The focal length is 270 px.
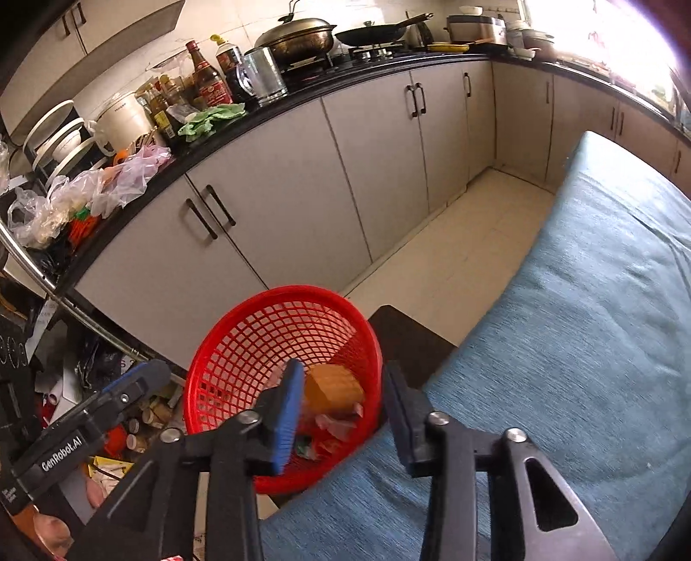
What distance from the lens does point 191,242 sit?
55.9 centimetres

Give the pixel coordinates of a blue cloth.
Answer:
(583,324)

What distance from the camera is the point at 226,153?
1.626 feet

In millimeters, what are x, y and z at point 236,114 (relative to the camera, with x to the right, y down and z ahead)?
(-254, -453, 501)

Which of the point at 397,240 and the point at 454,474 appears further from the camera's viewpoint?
the point at 397,240

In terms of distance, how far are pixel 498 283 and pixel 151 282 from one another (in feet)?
3.780

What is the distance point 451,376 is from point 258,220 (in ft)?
2.115

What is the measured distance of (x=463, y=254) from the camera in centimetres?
103.8

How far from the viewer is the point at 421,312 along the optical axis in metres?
0.943

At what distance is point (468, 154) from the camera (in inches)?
42.75

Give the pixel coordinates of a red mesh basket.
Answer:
(259, 341)

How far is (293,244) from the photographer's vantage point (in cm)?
77.1

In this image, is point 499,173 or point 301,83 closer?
point 301,83

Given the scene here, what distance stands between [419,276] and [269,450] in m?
1.034

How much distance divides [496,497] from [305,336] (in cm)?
28.6

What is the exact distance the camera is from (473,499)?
4.2 cm

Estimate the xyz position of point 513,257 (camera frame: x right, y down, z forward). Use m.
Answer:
(0.745, -0.173, 0.954)

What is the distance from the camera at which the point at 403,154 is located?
837 mm

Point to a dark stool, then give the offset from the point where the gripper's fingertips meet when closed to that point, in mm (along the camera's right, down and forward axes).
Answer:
[406, 337], offset (102, 24, 271)

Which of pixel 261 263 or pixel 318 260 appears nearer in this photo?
pixel 261 263
